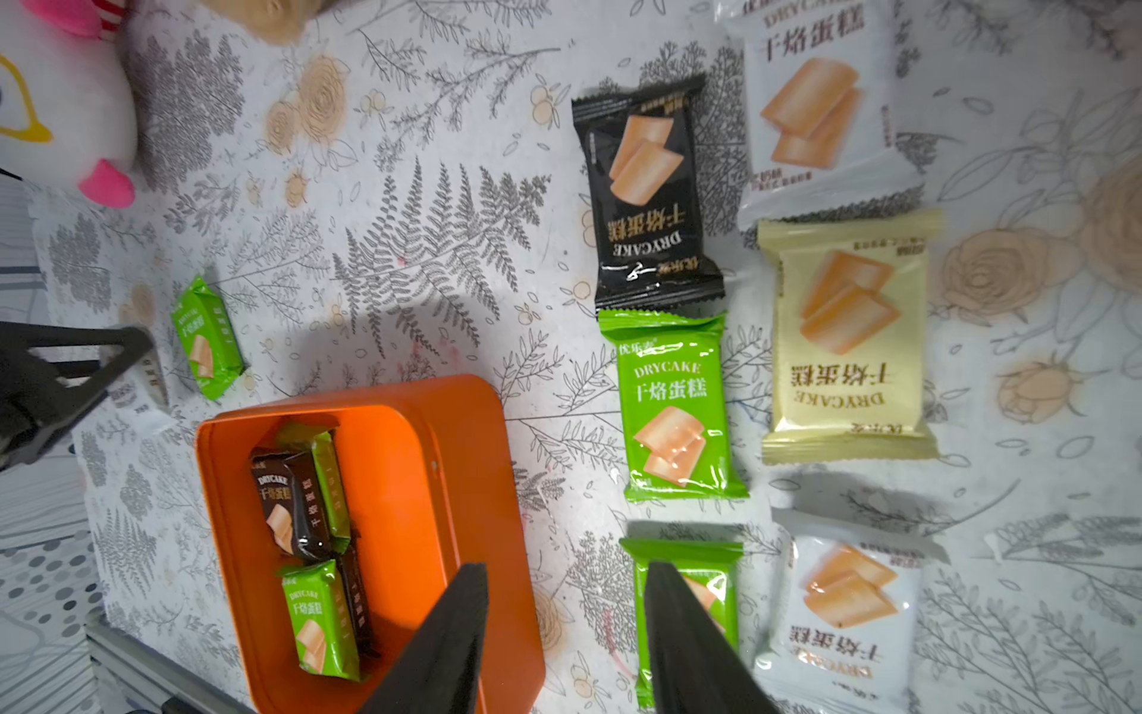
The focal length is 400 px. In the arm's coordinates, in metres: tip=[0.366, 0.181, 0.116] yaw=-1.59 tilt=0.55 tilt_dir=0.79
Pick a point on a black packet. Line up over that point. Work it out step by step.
Black packet: pixel (656, 269)
Where the gripper would land: (648, 463)
Error right in the picture ≈ 0.003 m
Error up in the picture ≈ 0.077 m
Picture right, in the arm's axes = (cos(yaw), sin(yaw)) = (cos(-1.59), sin(-1.59)) = (-0.019, -1.000)
Picture up, in the arm's axes = (-sin(yaw), cos(yaw)) = (1.000, -0.019)
Move = error right * picture right + error up * picture up = 0.003 * (-0.019, -1.000) + 0.077 * (1.000, -0.019) = (0.077, -0.004) m
Target = tip + move = (0.366, 0.181) + (0.077, -0.004) = (0.443, 0.177) m
Distance to move = sqrt(0.077^2 + (-0.004)^2) = 0.077 m
Lined up before moving (within 0.02 m)? 0.077 >= 0.02, so no
